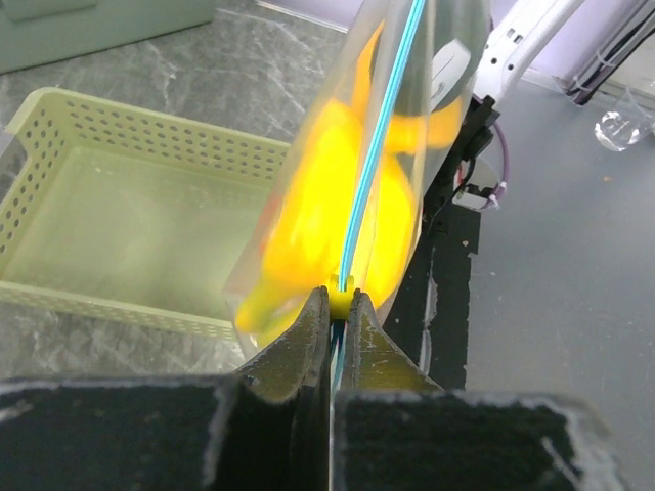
Query: How far away does the basket seen at (115, 153) sit from the point where this was shot?
Result: 21.0 inches
Query: Which one is farther, camera-wise: pixel (423, 347) or pixel (561, 410)?
Result: pixel (423, 347)
Query: From where this photo was taken, how far away is pixel (1, 321)?
Result: 17.1 inches
Query: How far is pixel (168, 73) from me, looking through this camera?
Result: 23.9 inches
Query: distance from camera to pixel (12, 109)?
Result: 21.3 inches
Query: what is distance of pixel (517, 257) to the camera
Result: 22.2 inches
